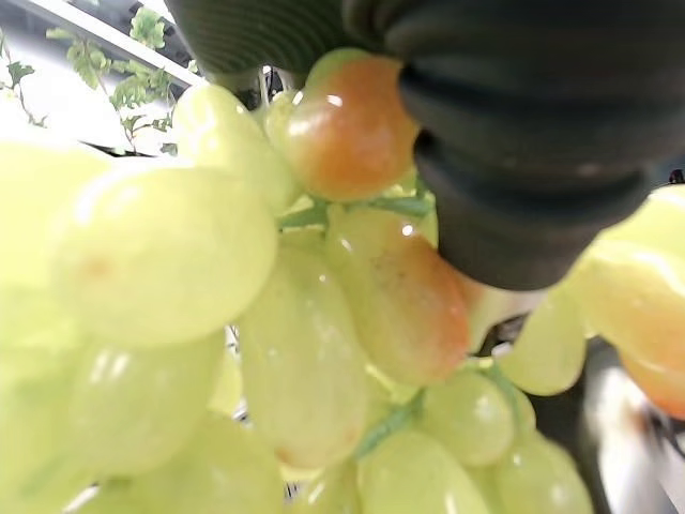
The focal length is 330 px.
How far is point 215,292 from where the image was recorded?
0.071m

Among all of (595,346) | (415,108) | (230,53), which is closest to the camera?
(415,108)

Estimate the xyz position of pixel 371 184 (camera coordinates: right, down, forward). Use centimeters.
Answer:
(0.5, -2.2, 8.2)

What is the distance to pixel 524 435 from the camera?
9.3cm

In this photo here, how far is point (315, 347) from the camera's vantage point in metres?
0.073

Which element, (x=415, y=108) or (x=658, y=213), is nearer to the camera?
(x=415, y=108)

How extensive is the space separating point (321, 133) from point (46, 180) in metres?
0.061

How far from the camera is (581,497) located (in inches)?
3.69

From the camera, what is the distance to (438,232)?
0.078 m

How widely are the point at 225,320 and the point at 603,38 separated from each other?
0.079 m

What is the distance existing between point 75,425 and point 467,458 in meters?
0.091

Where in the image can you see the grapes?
(214,301)

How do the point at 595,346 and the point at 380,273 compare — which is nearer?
the point at 380,273

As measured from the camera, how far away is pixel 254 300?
0.253 feet

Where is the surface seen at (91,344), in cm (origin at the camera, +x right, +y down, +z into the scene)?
(-5.4, 1.4, 7.0)

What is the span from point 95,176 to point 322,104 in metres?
0.055

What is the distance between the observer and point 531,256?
0.067m

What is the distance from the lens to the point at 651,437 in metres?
0.113
